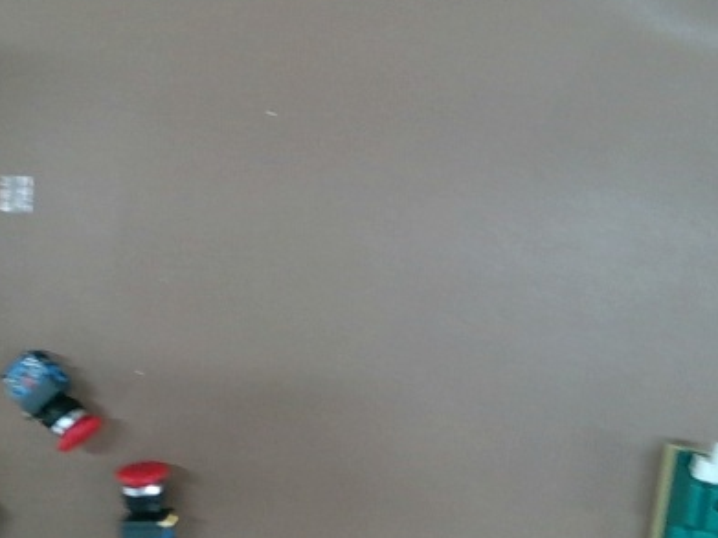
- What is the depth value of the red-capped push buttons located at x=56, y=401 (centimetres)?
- 52 centimetres
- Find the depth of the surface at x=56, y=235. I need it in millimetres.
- 547 millimetres
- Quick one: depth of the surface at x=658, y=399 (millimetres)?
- 529 millimetres
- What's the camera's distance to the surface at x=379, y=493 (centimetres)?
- 53 centimetres
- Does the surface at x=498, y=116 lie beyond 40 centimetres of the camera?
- yep
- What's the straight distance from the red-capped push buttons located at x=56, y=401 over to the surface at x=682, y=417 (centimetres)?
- 46 centimetres
